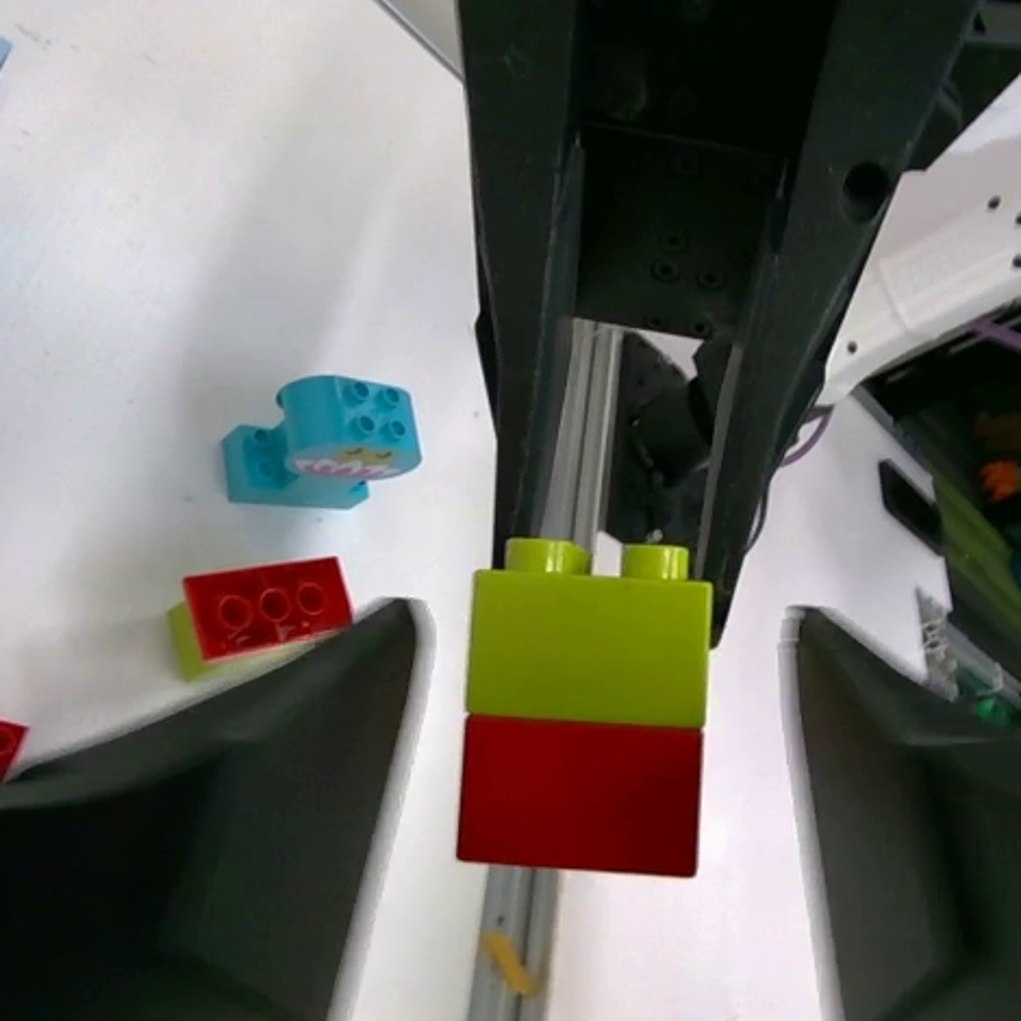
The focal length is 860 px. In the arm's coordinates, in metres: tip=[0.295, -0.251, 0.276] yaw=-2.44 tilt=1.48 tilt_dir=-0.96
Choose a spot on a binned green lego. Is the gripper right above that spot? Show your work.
Binned green lego: pixel (568, 641)
Where the gripper would land: (93, 839)
Gap right in the picture ≈ -0.024 m (as if seen from straight overhead; perspective puts the point's pixel right of the landing spot)
Gap up in the picture ≈ -0.018 m (as if seen from straight overhead; perspective puts the point's pixel above the landing spot)
Picture right, in the arm's axes = (cos(yaw), sin(yaw)) = (cos(-2.44), sin(-2.44)) = (-0.764, -0.645)
Picture up, in the arm's axes = (-sin(yaw), cos(yaw)) = (0.645, -0.764)
Move = gap right * picture right + gap up * picture up = -0.024 * (-0.764, -0.645) + (-0.018) * (0.645, -0.764) = (0.007, 0.029) m
New position = tip + move = (0.295, -0.251) + (0.007, 0.029) = (0.302, -0.222) m
Length of the move = sqrt(0.007^2 + 0.029^2) = 0.030 m
Lined up (within 0.02 m)? 0.030 >= 0.02, so no
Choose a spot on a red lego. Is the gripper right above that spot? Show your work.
Red lego: pixel (563, 793)
Where the gripper would land: (93, 839)
Gap right in the picture ≈ -0.018 m (as if seen from straight overhead; perspective puts the point's pixel right of the landing spot)
Gap up in the picture ≈ -0.035 m (as if seen from straight overhead; perspective puts the point's pixel above the landing spot)
Picture right, in the arm's axes = (cos(yaw), sin(yaw)) = (cos(-2.44), sin(-2.44)) = (-0.764, -0.645)
Picture up, in the arm's axes = (-sin(yaw), cos(yaw)) = (0.645, -0.764)
Move = gap right * picture right + gap up * picture up = -0.018 * (-0.764, -0.645) + (-0.035) * (0.645, -0.764) = (-0.009, 0.038) m
New position = tip + move = (0.295, -0.251) + (-0.009, 0.038) = (0.286, -0.213) m
Length of the move = sqrt((-0.009)^2 + 0.038^2) = 0.039 m
Lined up (within 0.02 m)? 0.039 >= 0.02, so no
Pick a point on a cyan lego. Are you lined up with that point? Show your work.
Cyan lego: pixel (346, 435)
Where the gripper would land: (93, 839)
Gap right in the picture ≈ 0.024 m
Gap up in the picture ≈ 0.157 m
Picture right, in the arm's axes = (cos(yaw), sin(yaw)) = (cos(-2.44), sin(-2.44)) = (-0.764, -0.645)
Picture up, in the arm's axes = (-sin(yaw), cos(yaw)) = (0.645, -0.764)
Move = gap right * picture right + gap up * picture up = 0.024 * (-0.764, -0.645) + 0.157 * (0.645, -0.764) = (0.083, -0.135) m
New position = tip + move = (0.295, -0.251) + (0.083, -0.135) = (0.378, -0.386) m
Length of the move = sqrt(0.083^2 + (-0.135)^2) = 0.158 m
Lined up (within 0.02 m)? 0.158 >= 0.02, so no
